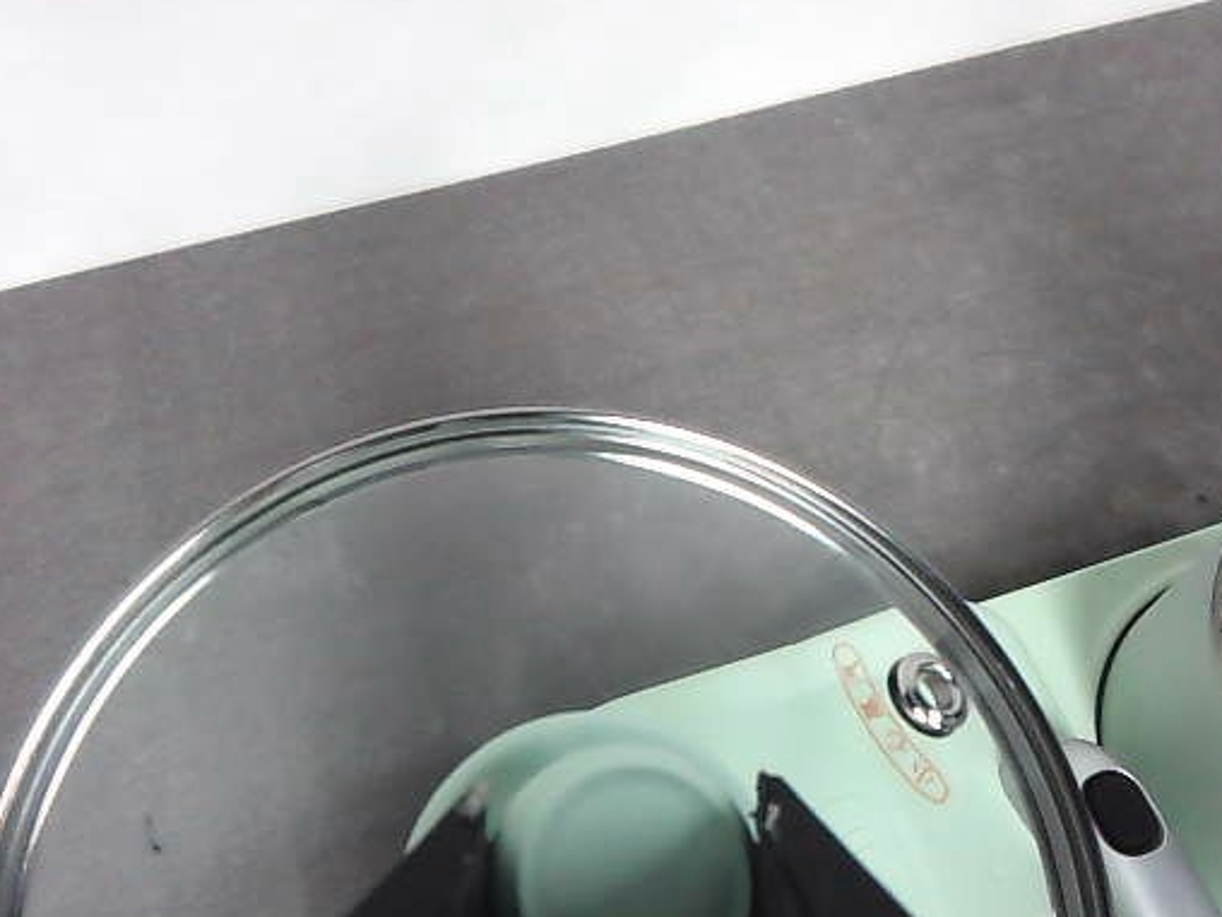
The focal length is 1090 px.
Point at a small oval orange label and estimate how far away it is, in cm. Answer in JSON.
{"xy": [910, 764], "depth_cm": 18.2}
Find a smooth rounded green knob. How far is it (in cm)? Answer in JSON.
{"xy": [621, 896], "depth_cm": 10.5}
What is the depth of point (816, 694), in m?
0.191
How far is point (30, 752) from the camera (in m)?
0.151
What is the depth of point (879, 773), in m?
0.185
